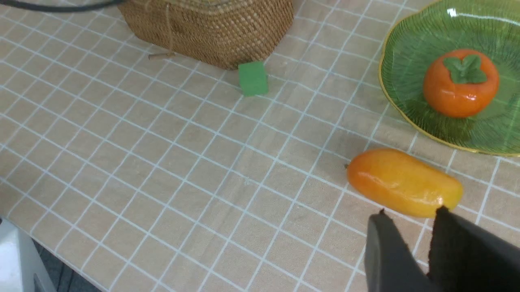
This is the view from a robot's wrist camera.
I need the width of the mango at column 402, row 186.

0.062 m

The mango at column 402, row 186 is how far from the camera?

0.394 m

